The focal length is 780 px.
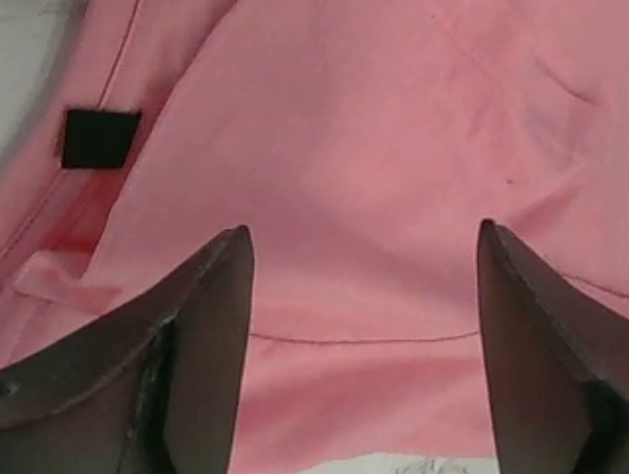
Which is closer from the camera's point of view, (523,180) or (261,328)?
(261,328)

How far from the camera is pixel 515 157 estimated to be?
0.969ft

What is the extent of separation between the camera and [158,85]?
0.216 meters

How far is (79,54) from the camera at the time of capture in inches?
7.97

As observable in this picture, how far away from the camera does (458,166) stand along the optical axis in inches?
11.12

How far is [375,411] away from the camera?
30.0 cm

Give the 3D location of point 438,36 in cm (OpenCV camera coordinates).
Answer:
(4.2, -6.8, 25.6)

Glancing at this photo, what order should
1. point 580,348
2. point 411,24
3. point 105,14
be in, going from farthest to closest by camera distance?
point 411,24 → point 105,14 → point 580,348

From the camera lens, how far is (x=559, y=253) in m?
0.331

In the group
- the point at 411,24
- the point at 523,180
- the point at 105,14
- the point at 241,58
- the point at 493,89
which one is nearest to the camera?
the point at 105,14

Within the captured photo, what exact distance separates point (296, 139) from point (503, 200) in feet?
0.326

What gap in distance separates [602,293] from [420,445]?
11.0cm

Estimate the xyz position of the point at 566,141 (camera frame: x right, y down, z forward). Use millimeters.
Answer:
(103, -39, 307)

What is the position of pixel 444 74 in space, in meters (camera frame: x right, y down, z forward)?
(0.045, -0.057, 0.263)

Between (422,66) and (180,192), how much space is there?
0.092 metres

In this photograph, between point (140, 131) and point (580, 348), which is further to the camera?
point (140, 131)

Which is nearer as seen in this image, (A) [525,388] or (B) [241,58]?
(A) [525,388]

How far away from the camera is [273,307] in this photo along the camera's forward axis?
255mm

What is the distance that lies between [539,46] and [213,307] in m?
0.211

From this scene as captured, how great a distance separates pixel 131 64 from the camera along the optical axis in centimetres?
21.0

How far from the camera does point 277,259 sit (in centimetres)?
25.6

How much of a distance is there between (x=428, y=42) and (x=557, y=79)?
0.068 metres

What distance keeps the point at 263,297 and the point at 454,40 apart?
0.108 meters
